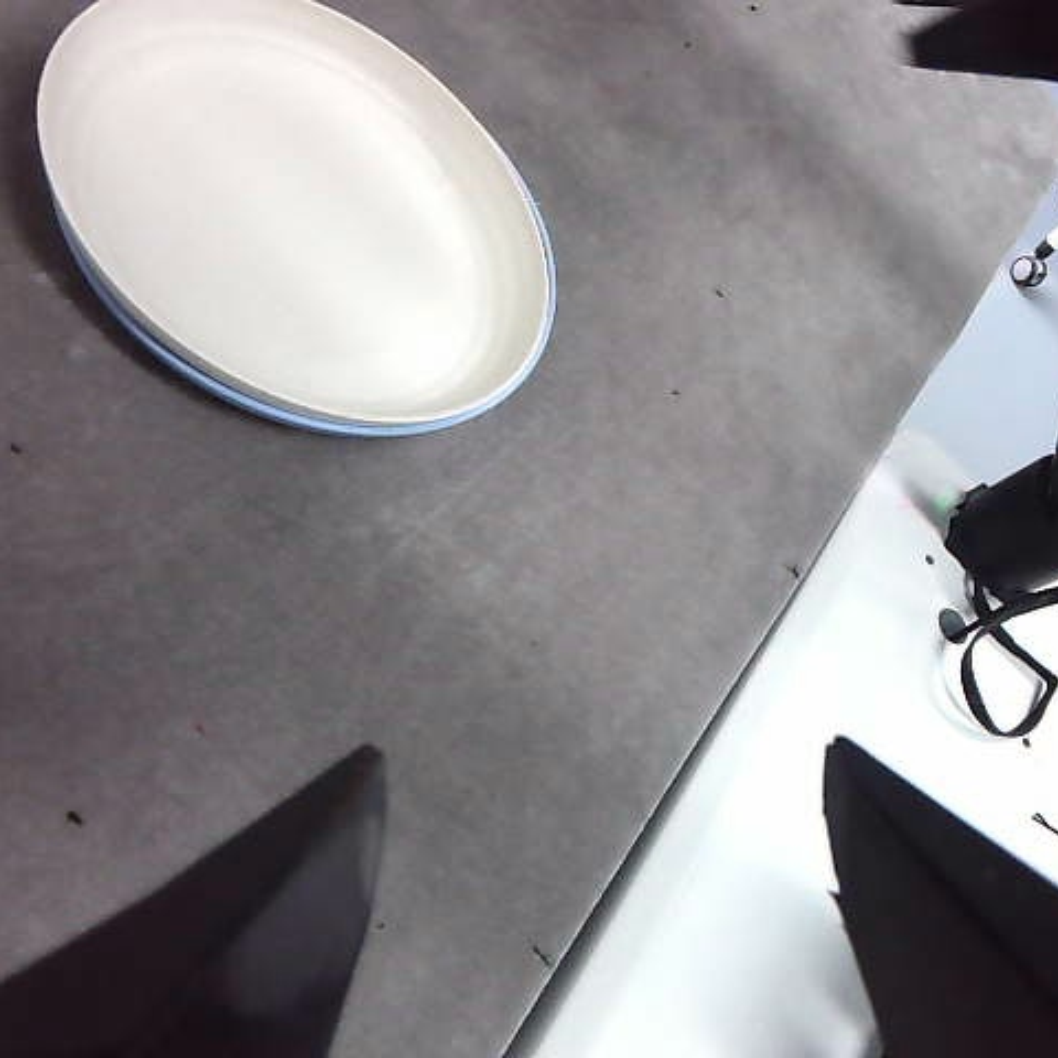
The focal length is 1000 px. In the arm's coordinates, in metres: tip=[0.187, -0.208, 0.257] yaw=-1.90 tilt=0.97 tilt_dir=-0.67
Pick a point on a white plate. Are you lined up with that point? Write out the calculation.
White plate: at (287, 208)
Where the gripper would land if it went straight down: (275, 985)
Gap right in the picture ≈ -0.046 m
Gap up in the picture ≈ 0.292 m
Picture right, in the arm's axes = (cos(yaw), sin(yaw)) = (cos(-1.90), sin(-1.90)) = (-0.323, -0.946)
Picture up, in the arm's axes = (-sin(yaw), cos(yaw)) = (0.946, -0.323)
Move = gap right × picture right + gap up × picture up = -0.046 × (-0.323, -0.946) + 0.292 × (0.946, -0.323) = (0.291, -0.051) m
Goal = tip + move = (0.187, -0.208) + (0.291, -0.051) = (0.478, -0.259) m
Length of the move = √(0.291² + (-0.051)²) = 0.295 m
Lined up (within 0.02 m)? 0.295 ≥ 0.02, so no
